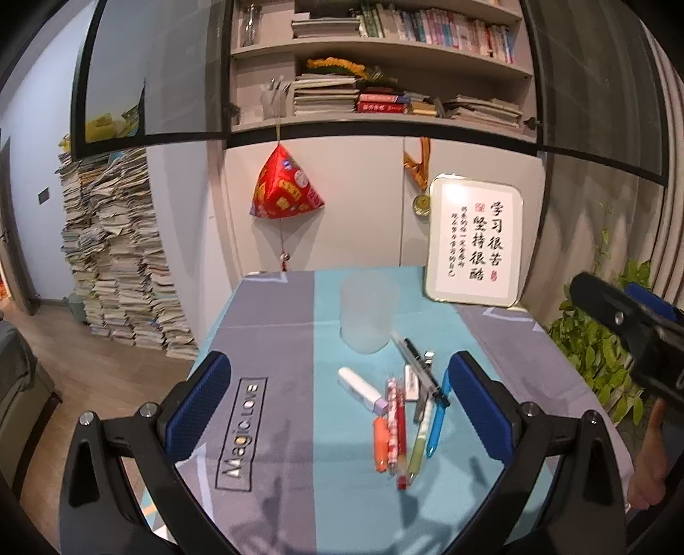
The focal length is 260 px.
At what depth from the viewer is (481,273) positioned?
449 mm

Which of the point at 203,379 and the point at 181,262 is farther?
the point at 181,262

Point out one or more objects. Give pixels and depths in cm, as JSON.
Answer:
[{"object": "empty frosted cup", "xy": [369, 314], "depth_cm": 33.9}, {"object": "framed calligraphy sign", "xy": [475, 238], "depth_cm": 44.9}, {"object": "orange marker", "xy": [381, 442], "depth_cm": 22.8}, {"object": "red pyramid ornament", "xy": [284, 185], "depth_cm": 57.8}, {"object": "blue pen", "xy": [438, 416], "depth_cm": 25.2}, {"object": "white correction pen", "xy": [361, 389], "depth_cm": 28.1}]

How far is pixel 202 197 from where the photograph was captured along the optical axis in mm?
645

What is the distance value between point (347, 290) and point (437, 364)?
0.16 meters

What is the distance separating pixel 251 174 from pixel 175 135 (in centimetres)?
29.0

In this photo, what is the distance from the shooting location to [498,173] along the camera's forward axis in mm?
683

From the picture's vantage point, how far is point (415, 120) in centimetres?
63.4

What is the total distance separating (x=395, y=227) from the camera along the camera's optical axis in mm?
771

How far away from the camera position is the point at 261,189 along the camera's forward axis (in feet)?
1.90

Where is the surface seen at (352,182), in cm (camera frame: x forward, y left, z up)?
(70.4, -2.3, 27.1)

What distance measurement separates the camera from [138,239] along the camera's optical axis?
0.78 m

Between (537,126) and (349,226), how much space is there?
2.507 ft

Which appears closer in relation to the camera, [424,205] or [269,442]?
[269,442]

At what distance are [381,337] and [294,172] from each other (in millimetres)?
460

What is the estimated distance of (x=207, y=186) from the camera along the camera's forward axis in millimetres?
631

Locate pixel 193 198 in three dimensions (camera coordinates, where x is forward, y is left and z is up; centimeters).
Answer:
(64.4, 43.6, 23.2)

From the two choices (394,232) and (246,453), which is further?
(394,232)
